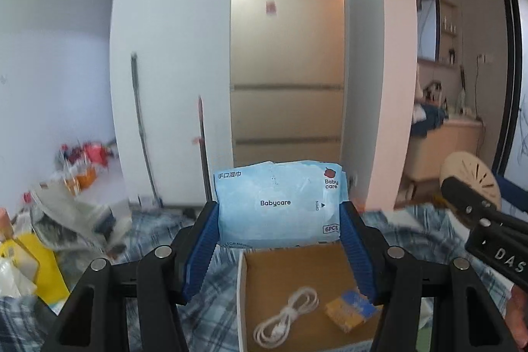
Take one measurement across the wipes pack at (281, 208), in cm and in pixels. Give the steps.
Actual size ~ 4.5 cm
Edges: (279, 163), (284, 247)
Apparent size = sqrt((284 - 279)**2 + (247 - 163)**2) = 84 px
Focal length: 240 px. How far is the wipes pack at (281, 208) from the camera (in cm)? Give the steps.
Distance from the camera = focal length * actual size / apparent size = 240 * 4.5 / 84 = 12.9 cm
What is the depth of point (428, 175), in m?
1.386
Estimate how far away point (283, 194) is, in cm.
11.9
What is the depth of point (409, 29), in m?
1.073
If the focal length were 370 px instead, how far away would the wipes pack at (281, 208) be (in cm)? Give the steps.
Distance from the camera = focal length * actual size / apparent size = 370 * 4.5 / 84 = 19.8 cm
